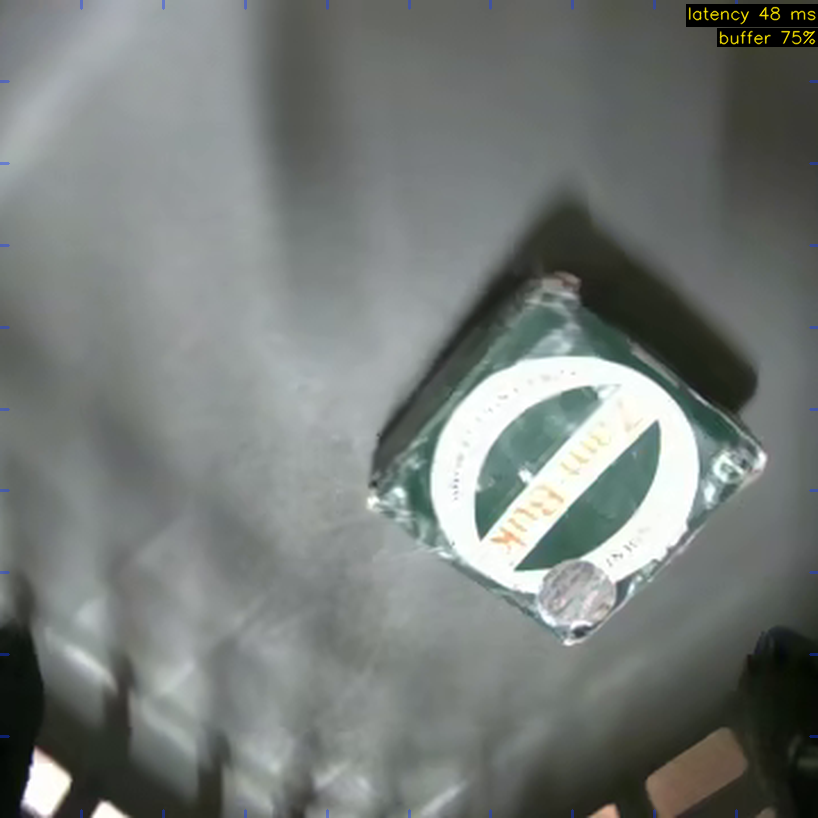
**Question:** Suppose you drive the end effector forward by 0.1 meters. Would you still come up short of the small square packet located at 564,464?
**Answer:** no

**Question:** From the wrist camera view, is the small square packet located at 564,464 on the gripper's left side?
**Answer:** no

